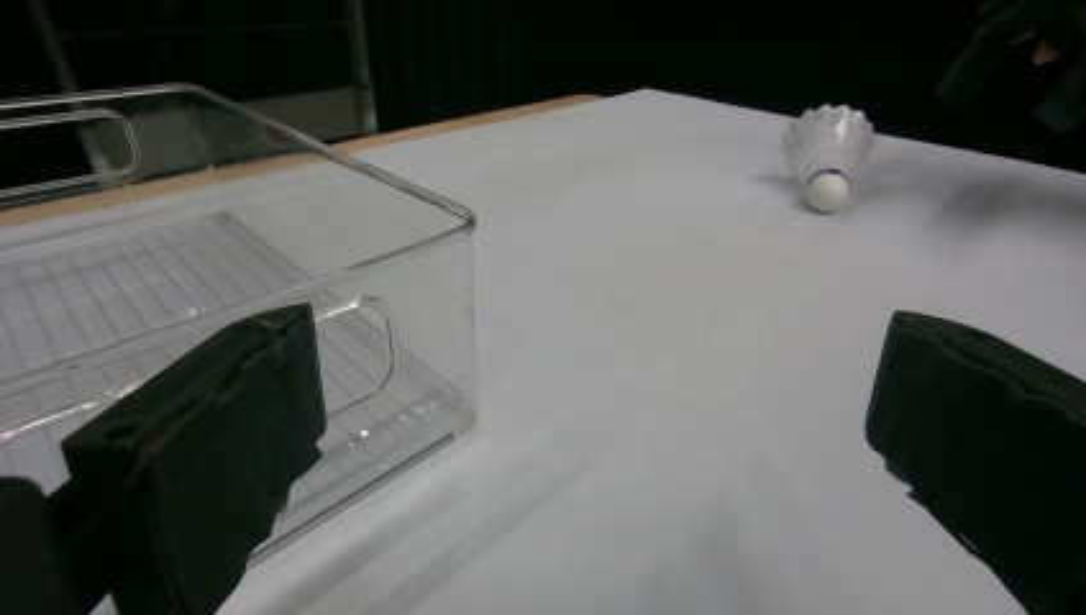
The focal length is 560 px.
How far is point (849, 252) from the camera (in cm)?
33.5
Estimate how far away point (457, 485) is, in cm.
17.9
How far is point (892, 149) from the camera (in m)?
0.53
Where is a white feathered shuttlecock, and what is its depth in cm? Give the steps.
Pixel: (828, 142)
Edges: (784, 135), (858, 170)
Apparent span = √((858 - 784)² + (170 - 135)²) = 82 px
Real span ≈ 5.9 cm
Depth = focal length · real span / apparent span = 560 · 5.9 / 82 = 40.3 cm
